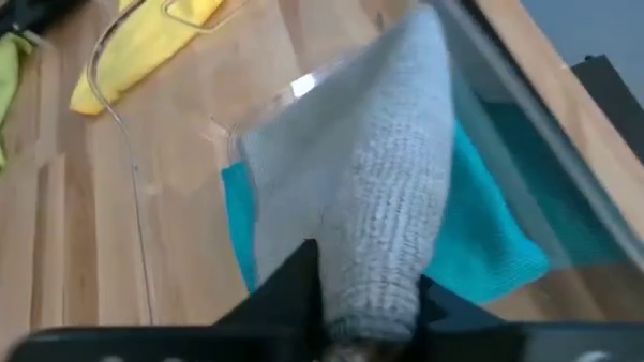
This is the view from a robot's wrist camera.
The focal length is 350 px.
> Suppose two copies of the teal towel at pixel (495, 236) slid sideways at the same speed in opposite directions. Which way, right or left, is the one that exits the photo first going?
right
> One statement says the teal towel at pixel (495, 236) is right of the image centre; another says it is left. Which should be accepted, the first or the second?
the first
